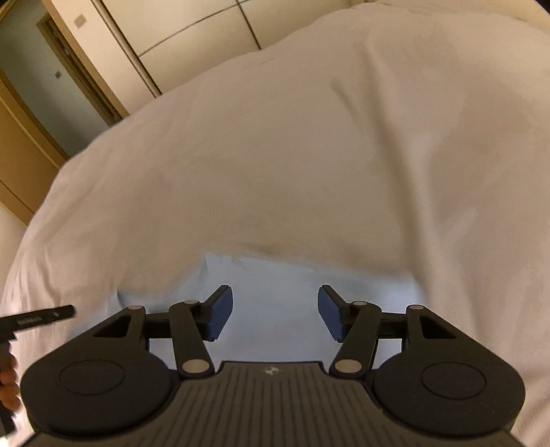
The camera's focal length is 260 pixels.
How far away from the viewer does pixel x=207, y=277 sit? Round it.
0.26 meters
How far away from the viewer does pixel x=432, y=275 sit? Round it.
0.17 meters
How far away from the viewer does pixel x=135, y=286 sit? Round it.
0.30 meters
How far away from the viewer does pixel x=253, y=274 sit? Round it.
0.24 meters
How far away from the viewer does pixel x=319, y=235 sit? Round it.
0.24 meters
